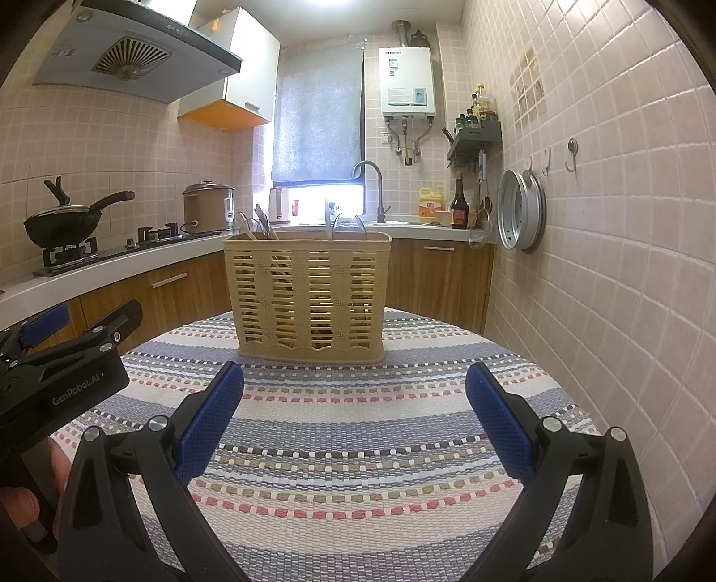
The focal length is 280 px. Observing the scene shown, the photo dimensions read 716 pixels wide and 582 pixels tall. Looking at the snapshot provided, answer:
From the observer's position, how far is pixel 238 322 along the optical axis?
1.033 feet

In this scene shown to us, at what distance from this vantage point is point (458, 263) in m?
1.210

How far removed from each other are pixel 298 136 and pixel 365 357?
188.1 centimetres

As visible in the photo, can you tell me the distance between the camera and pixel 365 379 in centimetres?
29.4

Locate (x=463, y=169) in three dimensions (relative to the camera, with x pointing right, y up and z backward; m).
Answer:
(0.572, 0.659, -1.318)

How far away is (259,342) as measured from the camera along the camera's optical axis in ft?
1.046

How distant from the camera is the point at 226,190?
118.2 centimetres

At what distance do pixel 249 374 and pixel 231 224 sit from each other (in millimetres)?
1175

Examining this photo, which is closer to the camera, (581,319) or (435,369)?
(435,369)

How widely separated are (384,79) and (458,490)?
195.2 cm

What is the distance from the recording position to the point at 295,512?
0.452 ft

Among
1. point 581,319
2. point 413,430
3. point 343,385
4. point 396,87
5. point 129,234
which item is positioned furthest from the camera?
point 396,87

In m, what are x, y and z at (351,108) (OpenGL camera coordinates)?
(-0.042, 1.261, -1.599)

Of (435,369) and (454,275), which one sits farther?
(454,275)

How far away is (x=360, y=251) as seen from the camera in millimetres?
278

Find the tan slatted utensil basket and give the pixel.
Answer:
(309, 296)

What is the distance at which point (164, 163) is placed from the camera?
42.23 inches

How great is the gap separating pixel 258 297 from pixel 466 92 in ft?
5.812
